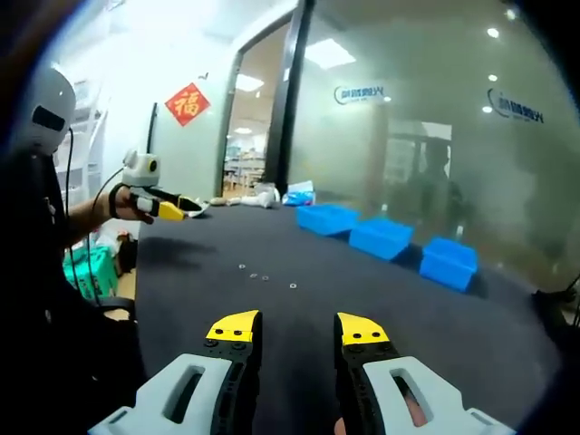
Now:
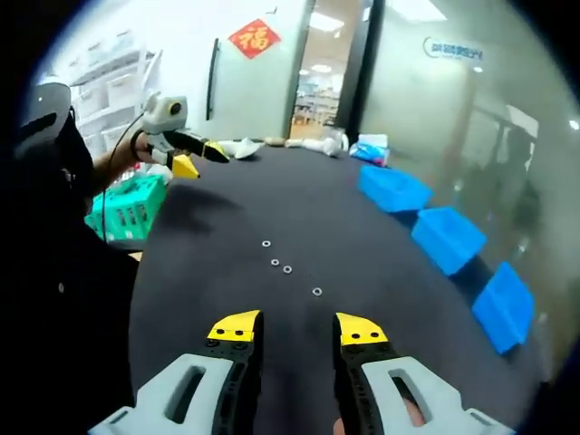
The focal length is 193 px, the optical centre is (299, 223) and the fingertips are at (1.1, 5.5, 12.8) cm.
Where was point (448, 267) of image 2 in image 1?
[387, 255]
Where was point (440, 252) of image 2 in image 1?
[378, 246]
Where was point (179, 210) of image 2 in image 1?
[159, 254]
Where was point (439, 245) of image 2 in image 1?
[374, 241]
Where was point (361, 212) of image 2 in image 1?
[305, 238]
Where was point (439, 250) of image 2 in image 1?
[376, 245]
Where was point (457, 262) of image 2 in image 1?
[393, 247]
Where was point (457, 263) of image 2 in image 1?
[393, 248]
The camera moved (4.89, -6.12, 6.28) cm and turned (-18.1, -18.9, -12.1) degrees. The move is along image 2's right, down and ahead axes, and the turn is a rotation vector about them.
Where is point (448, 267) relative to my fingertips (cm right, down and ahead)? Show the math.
In image 1: (387, 255)
Lens distortion: too large to triangulate
Estimated depth ≈ 23.4 cm
Right of the camera ≈ 23.8 cm
Down from the camera ≈ 7.1 cm
From the fingertips = (right, down, depth) − fingertips = (23.8, 7.1, 23.4) − (1.1, 5.5, 12.8) = (22.7, 1.6, 10.6) cm
Would closing now pinch that exact spot? no
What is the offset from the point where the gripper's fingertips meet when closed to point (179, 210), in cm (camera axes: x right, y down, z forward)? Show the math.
In image 1: (159, 254)
Lens distortion: too large to triangulate
Estimated depth ≈ 26.6 cm
Right of the camera ≈ -19.2 cm
Down from the camera ≈ -2.1 cm
From the fingertips = (right, down, depth) − fingertips = (-19.2, -2.1, 26.6) − (1.1, 5.5, 12.8) = (-20.3, -7.6, 13.8) cm
Would closing now pinch that exact spot? no
